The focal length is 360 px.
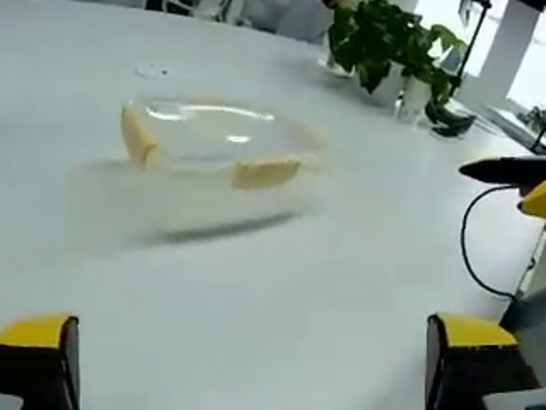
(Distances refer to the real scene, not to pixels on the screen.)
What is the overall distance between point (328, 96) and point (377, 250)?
526 millimetres

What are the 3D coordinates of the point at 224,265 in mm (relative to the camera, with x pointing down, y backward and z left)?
(47, -276, 37)

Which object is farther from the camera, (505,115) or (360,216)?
(505,115)

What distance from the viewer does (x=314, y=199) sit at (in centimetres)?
40.7

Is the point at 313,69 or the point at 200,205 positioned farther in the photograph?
the point at 313,69

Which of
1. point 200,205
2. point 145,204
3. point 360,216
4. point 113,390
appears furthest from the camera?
point 360,216

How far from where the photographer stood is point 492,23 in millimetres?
4698

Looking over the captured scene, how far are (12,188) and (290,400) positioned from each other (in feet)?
0.855

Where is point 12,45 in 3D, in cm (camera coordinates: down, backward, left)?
(-25.1, -45.1, 44.5)

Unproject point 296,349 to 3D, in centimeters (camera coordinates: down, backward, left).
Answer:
(10.0, -23.6, -1.6)

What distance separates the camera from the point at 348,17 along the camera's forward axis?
2.642 ft

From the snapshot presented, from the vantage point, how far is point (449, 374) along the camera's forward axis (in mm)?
77

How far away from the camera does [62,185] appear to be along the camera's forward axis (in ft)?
0.890

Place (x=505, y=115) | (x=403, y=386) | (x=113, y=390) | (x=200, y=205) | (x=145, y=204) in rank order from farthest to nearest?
1. (x=505, y=115)
2. (x=200, y=205)
3. (x=145, y=204)
4. (x=403, y=386)
5. (x=113, y=390)

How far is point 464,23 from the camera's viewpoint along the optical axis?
201.7cm

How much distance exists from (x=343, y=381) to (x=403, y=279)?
14.9 centimetres

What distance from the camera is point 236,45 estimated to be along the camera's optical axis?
0.942 meters

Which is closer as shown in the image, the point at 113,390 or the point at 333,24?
the point at 113,390

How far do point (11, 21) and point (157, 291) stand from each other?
2.347 ft

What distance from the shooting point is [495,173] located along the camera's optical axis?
32.5 cm

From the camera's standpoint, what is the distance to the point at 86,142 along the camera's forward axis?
33.1cm

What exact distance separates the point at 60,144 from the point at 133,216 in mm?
122

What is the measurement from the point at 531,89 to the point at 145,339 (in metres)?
6.323
